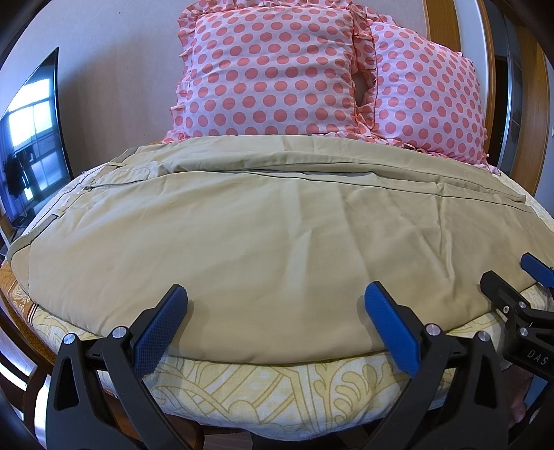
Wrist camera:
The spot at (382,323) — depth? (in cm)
8.4 centimeters
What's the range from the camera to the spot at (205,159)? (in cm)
25.3 centimeters
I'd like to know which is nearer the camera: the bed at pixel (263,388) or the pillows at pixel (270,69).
The bed
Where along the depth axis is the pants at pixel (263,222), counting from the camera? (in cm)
17.6 centimeters
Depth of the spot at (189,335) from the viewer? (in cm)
9.3 centimeters
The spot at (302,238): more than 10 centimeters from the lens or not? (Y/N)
Y
